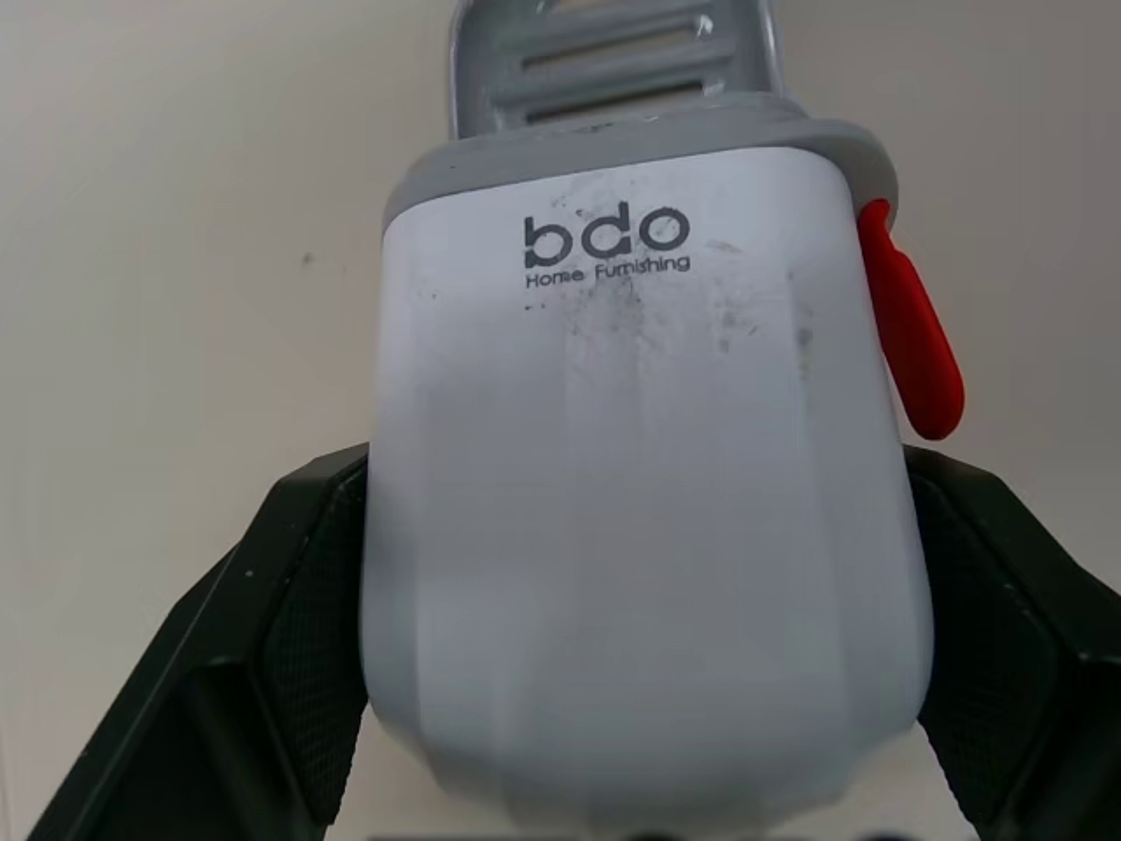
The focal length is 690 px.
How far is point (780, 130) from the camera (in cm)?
8.2
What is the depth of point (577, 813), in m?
0.067
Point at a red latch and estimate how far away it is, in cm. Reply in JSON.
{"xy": [913, 337], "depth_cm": 8.5}
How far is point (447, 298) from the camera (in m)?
0.081
